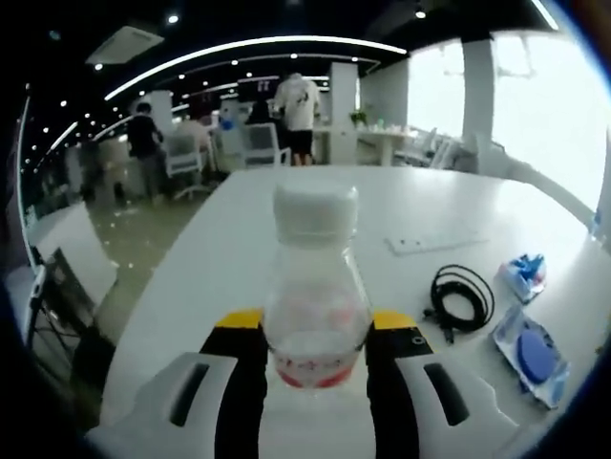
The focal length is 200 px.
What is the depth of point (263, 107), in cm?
209.1
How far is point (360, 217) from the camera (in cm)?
44.8
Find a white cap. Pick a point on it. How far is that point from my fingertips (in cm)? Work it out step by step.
Where the fingertips would meet: pixel (309, 302), depth: about 12.4 cm
White cap: pixel (315, 210), depth: about 6.3 cm
Ahead = object depth - fingertip depth = 6.3 - 12.4 = -6.1 cm
Right of the fingertips: about 0.3 cm
Down from the fingertips: about -5.5 cm
Straight-line distance = sqrt(ahead^2 + right^2 + down^2) = sqrt((-6.1)^2 + 0.3^2 + (-5.5)^2) = 8.2 cm
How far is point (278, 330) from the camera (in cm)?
7.9
